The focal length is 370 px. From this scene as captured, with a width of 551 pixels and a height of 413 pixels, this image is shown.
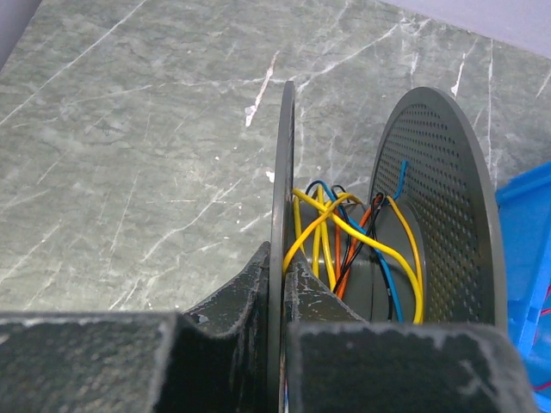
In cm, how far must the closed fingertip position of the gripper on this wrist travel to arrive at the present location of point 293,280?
4.6

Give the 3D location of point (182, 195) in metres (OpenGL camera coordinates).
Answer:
(-0.098, 0.011, -0.403)

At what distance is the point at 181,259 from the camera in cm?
38.8

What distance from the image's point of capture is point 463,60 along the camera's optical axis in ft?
1.486

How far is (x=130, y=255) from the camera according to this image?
0.388 metres

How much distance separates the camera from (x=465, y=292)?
11.8 centimetres

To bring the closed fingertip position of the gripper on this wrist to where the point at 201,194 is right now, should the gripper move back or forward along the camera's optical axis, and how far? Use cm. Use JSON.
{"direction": "forward", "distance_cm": 25.5}

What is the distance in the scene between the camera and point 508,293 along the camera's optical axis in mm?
312

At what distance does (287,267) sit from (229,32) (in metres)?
0.408

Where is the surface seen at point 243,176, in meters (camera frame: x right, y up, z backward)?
(-0.034, 0.032, -0.410)

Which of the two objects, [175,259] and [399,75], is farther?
[399,75]

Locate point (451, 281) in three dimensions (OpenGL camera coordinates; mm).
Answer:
(63, -27, -128)

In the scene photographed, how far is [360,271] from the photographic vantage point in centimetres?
15.9

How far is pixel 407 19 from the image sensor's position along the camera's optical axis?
0.464 metres

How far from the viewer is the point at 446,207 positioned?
134 millimetres

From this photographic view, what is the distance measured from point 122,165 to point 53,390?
16.07 inches

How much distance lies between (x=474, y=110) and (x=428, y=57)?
0.088 meters

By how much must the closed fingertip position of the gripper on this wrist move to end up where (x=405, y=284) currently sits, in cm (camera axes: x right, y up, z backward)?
(5.2, -1.5, -0.4)

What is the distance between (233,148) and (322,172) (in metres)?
0.102

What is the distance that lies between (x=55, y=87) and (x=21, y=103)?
3.9 centimetres

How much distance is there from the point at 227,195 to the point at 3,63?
30.2 cm

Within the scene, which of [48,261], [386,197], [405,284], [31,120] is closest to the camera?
[405,284]

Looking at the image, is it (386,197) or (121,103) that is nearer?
(386,197)

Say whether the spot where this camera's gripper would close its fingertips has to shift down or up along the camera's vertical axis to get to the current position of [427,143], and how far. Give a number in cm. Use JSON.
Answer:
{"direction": "up", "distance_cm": 4.6}

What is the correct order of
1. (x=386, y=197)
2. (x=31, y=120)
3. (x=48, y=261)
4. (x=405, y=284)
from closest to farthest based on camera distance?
1. (x=405, y=284)
2. (x=386, y=197)
3. (x=48, y=261)
4. (x=31, y=120)

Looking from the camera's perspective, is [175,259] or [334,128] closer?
[175,259]

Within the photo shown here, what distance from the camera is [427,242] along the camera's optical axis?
148 mm
